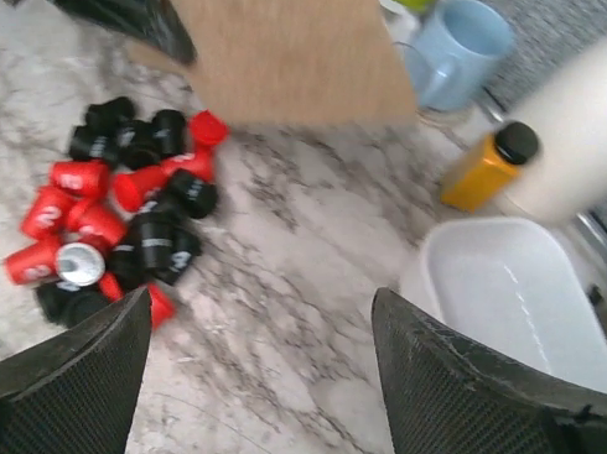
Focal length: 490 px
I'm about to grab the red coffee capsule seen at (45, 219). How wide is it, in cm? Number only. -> 2.8
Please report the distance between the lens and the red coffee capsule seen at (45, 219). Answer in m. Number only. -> 0.387
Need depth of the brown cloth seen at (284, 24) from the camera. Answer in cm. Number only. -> 22.1
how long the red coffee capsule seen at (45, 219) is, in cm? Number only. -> 4.4
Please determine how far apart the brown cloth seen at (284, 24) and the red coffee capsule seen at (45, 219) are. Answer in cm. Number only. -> 26.2
